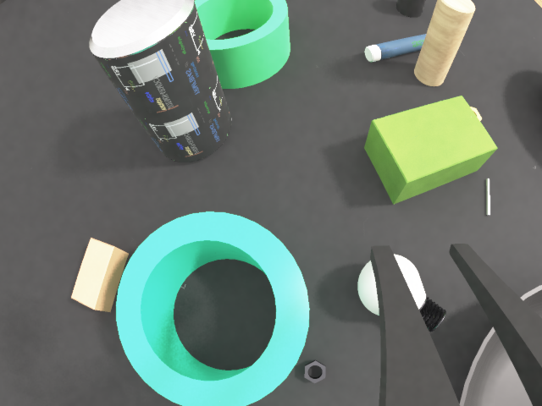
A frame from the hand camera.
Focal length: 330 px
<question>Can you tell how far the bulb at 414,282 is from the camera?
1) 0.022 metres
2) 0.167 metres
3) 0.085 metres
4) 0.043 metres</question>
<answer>2</answer>
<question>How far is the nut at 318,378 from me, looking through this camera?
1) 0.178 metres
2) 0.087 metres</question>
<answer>1</answer>
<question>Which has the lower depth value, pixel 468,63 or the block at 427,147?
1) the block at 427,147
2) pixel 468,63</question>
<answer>1</answer>
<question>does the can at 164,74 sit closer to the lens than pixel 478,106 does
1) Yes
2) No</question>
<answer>1</answer>
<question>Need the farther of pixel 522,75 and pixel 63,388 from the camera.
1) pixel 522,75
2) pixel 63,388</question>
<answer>1</answer>
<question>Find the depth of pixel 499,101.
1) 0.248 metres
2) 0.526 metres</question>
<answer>1</answer>
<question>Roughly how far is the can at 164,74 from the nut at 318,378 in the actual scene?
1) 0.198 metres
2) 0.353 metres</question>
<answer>1</answer>
